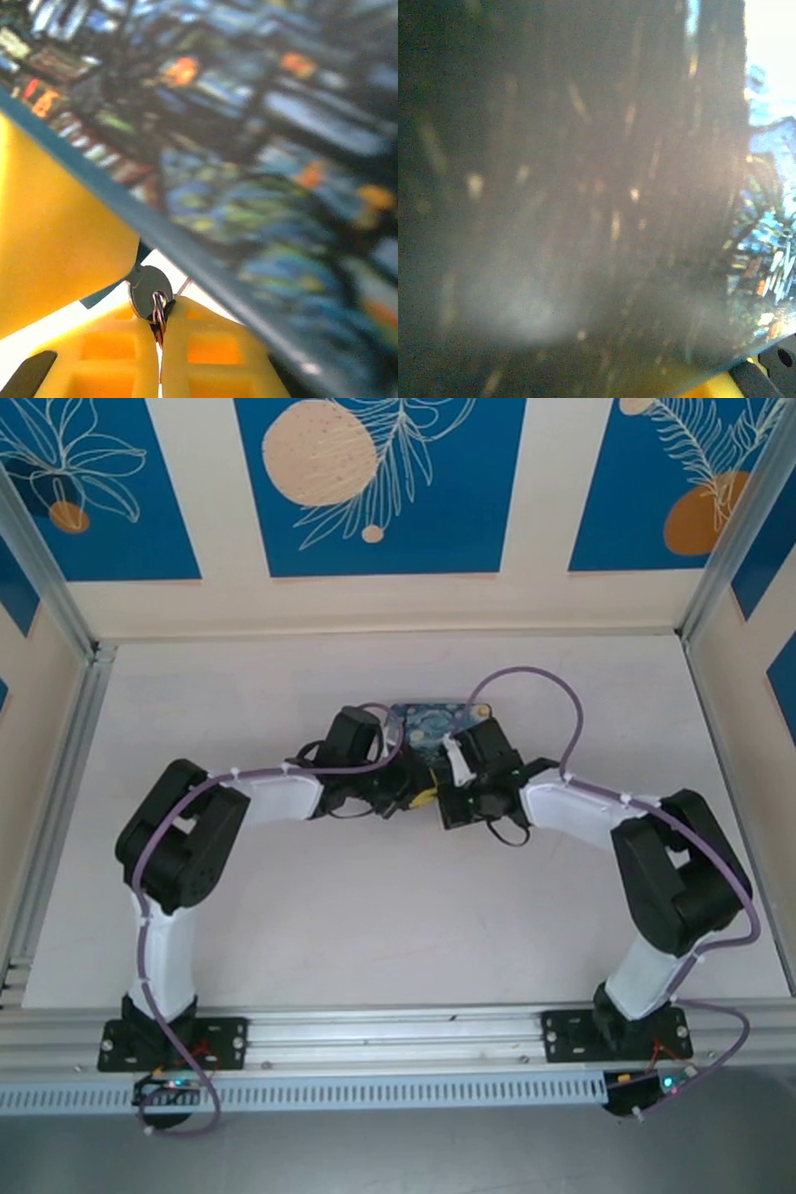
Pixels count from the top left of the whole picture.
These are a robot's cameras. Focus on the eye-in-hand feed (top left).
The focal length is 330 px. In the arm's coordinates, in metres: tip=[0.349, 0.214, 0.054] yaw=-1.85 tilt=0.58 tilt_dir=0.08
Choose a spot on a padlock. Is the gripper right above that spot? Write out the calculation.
Padlock: pixel (152, 283)
Going straight down, the gripper lands at: (184, 286)
Error right in the image ≈ -0.001 m
Error up in the image ≈ 0.010 m
Image right, in the arm's axes = (cos(yaw), sin(yaw)) = (cos(-1.85), sin(-1.85)) = (-0.276, -0.961)
Image up, in the arm's axes = (-sin(yaw), cos(yaw)) = (0.961, -0.276)
Move = error right × image right + error up × image up = -0.001 × (-0.276, -0.961) + 0.010 × (0.961, -0.276) = (0.010, -0.002) m
New position = tip + move = (0.349, 0.214) + (0.010, -0.002) = (0.359, 0.212) m
Length of the move = √(0.010² + (-0.002)²) = 0.010 m
Lined up (within 0.02 m)? 0.010 < 0.02, so yes
